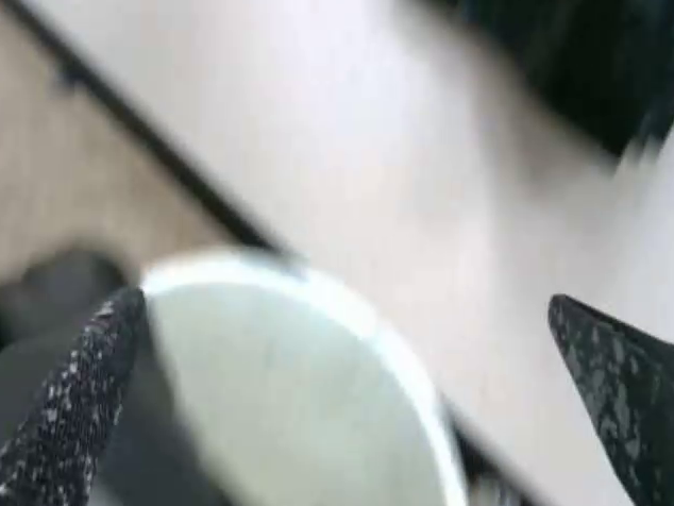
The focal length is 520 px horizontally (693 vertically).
[request] between the spot at pixel (307, 234) and the spot at pixel (499, 377) which is further from camera
[reply] the spot at pixel (307, 234)
[request] what is distance of the spot at pixel (494, 493) to the camera
[reply] ~66.4 centimeters
[request] Report the point-to-point distance between the spot at pixel (271, 124) and the spot at pixel (494, 493).
[reply] ~47.2 centimeters
[request] distance from camera to the spot at pixel (271, 124)?
[reply] ~72.4 centimeters
[request] How far away from the viewer does the spot at pixel (450, 223) sit?
[reply] ~60.6 centimeters
[request] What's the range from the camera to the spot at pixel (411, 410)?
[reply] ~37.0 centimeters
[request] how far the spot at pixel (450, 223) from the spot at pixel (499, 377)
[reply] ~15.3 centimeters
[request] Need depth of the spot at pixel (499, 294) from the camera.
[reply] ~59.5 centimeters
